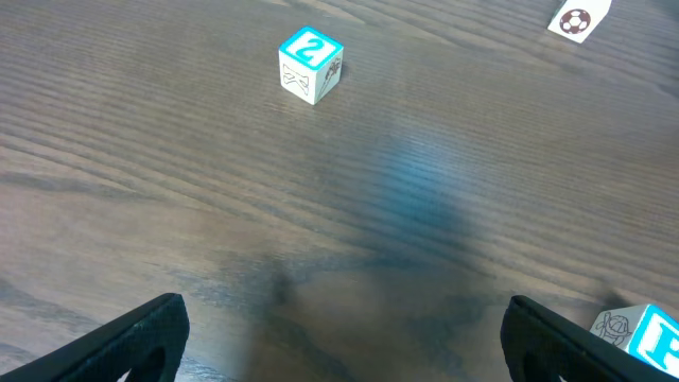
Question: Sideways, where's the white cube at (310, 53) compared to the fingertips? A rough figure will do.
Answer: 2 cm left

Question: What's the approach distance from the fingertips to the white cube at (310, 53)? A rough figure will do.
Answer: 15 cm

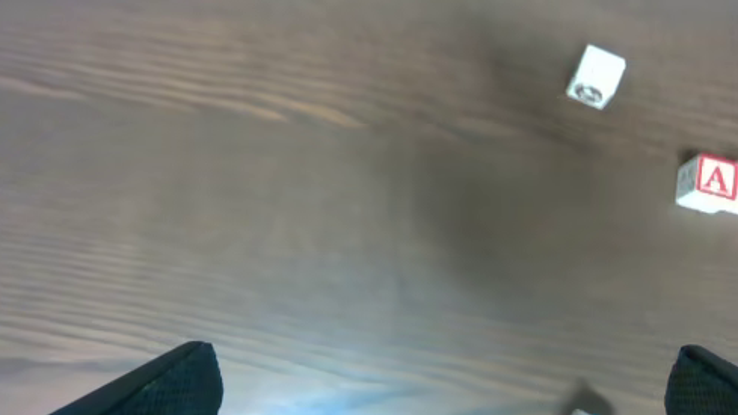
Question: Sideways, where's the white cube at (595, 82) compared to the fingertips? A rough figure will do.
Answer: 12 cm right

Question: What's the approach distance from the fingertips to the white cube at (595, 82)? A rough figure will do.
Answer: 29 cm

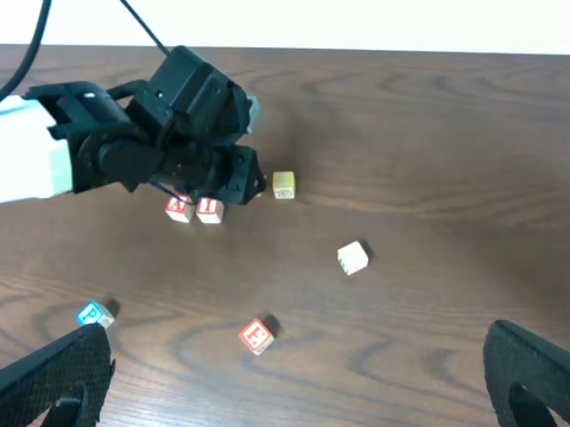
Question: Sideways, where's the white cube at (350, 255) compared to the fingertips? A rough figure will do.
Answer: 8 cm right

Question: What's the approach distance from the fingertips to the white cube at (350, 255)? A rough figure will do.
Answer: 37 cm

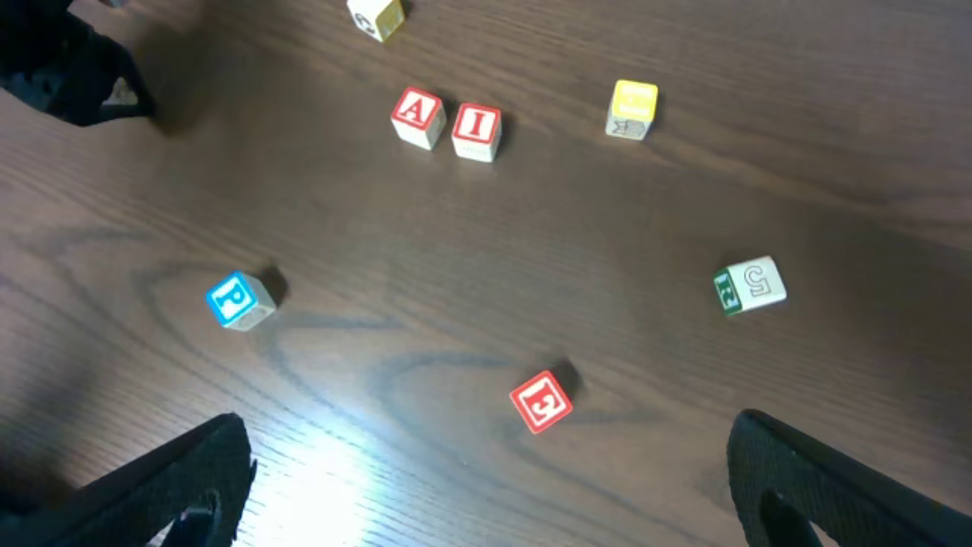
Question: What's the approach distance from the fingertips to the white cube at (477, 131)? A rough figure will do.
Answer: 30 cm

